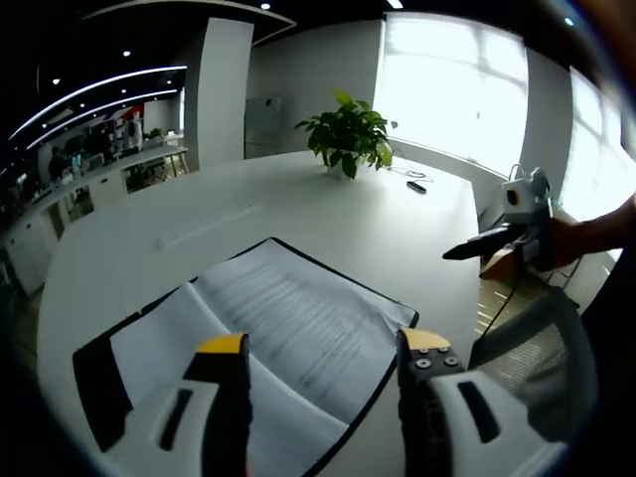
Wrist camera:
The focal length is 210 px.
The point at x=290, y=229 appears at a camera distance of 47 centimeters.
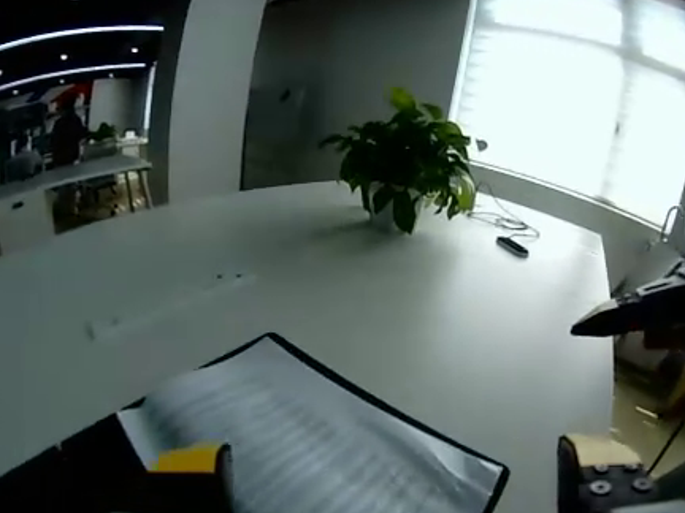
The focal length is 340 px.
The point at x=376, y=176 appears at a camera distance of 78 centimeters.
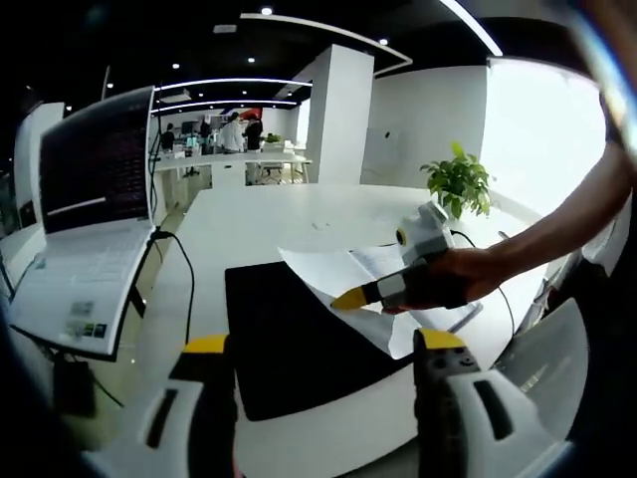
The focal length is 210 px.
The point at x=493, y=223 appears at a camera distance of 98 centimeters.
